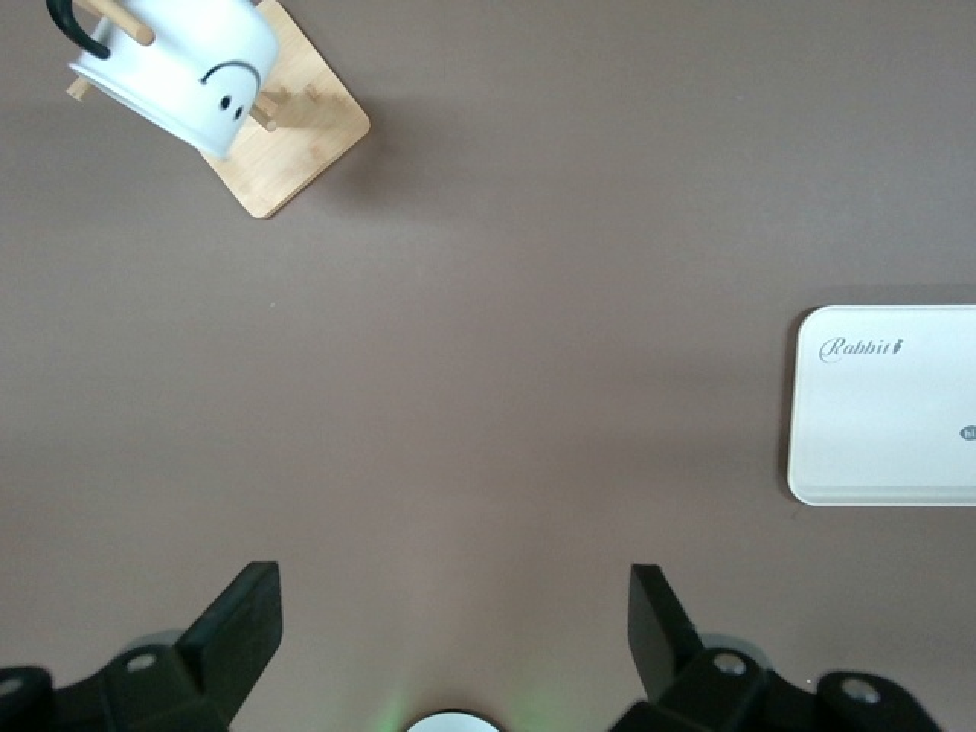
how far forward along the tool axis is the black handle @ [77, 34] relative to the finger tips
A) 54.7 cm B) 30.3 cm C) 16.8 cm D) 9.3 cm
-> C
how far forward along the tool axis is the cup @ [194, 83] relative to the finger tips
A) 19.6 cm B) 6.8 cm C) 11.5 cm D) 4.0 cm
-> A
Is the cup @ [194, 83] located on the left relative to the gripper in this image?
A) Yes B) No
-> A
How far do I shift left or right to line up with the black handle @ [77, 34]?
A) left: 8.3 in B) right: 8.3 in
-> A
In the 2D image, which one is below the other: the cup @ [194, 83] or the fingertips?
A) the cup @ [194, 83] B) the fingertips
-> B
